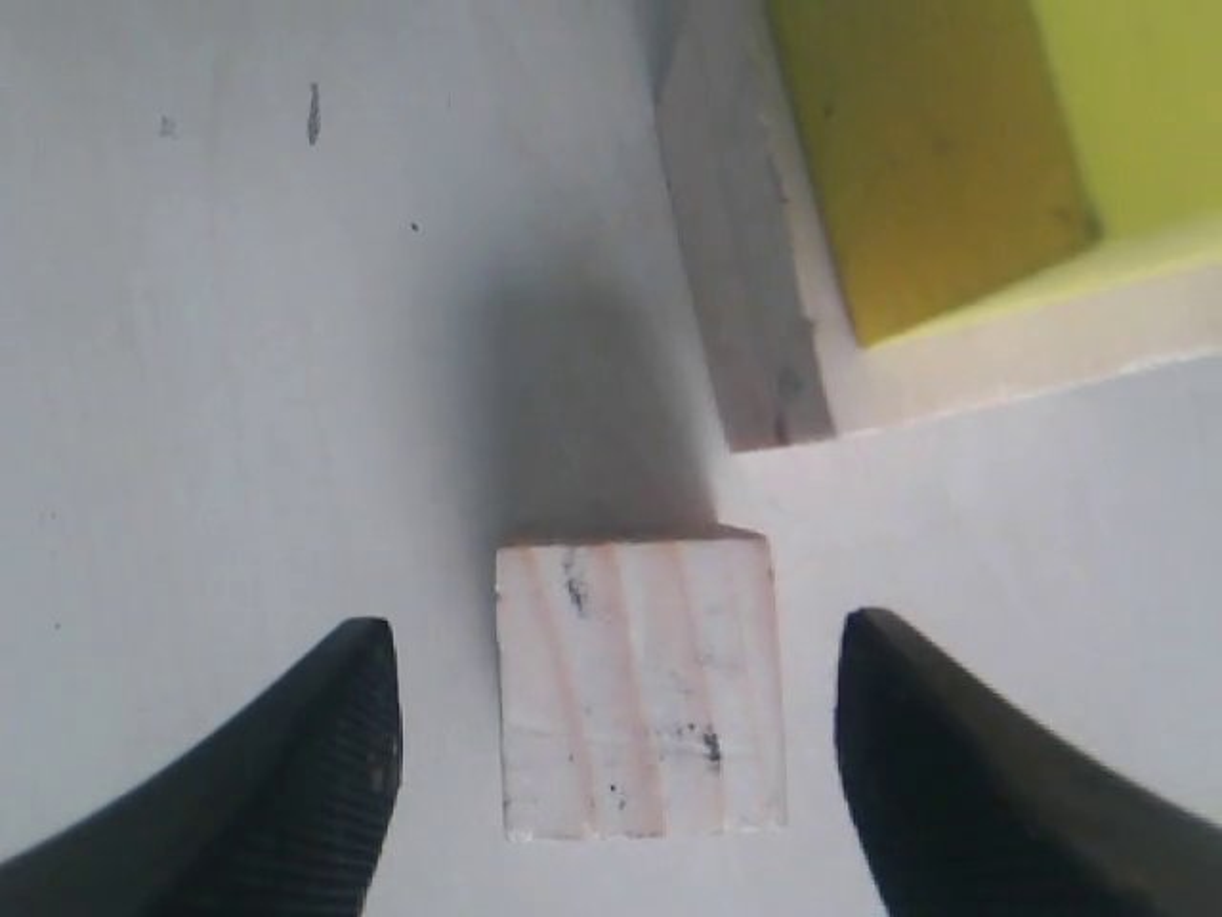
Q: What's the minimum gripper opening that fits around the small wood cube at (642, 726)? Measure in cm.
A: 4.5 centimeters
